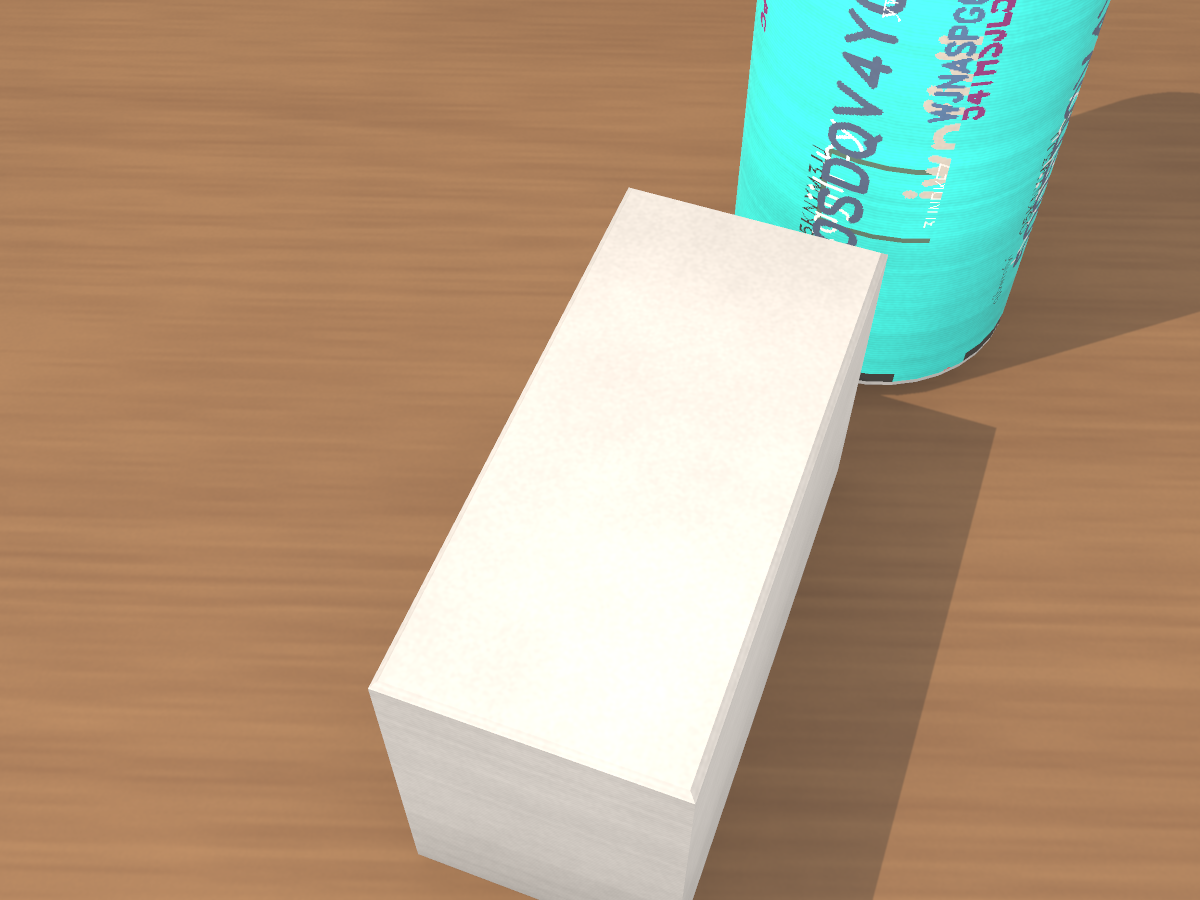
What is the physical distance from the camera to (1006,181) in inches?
8.68

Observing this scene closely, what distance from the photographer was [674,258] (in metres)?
0.204

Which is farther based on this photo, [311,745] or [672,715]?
[311,745]

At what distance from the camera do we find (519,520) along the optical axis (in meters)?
0.177

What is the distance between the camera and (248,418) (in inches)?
10.15

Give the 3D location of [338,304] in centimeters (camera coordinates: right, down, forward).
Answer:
(-5.1, -2.8, 27.4)

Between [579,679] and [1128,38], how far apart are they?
0.234 meters

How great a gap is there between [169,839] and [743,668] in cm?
9.9

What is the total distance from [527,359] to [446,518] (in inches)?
1.51

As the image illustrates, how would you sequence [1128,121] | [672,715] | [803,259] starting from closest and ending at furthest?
1. [672,715]
2. [803,259]
3. [1128,121]

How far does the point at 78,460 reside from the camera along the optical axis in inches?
9.94

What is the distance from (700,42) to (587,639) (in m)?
0.195

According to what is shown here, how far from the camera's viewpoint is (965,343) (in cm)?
25.4

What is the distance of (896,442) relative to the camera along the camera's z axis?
0.254 meters

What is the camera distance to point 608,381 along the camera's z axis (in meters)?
0.190

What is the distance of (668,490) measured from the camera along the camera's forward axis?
18.0 centimetres

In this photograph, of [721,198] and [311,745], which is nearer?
[311,745]

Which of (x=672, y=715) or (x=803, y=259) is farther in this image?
(x=803, y=259)

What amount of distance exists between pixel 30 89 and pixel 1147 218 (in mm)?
243

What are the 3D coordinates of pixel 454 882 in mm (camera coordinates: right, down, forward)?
(-22, 64, 207)

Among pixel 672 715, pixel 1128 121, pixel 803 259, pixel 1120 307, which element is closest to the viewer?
pixel 672 715

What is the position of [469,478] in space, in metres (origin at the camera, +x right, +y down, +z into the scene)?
(-0.023, 0.005, 0.250)
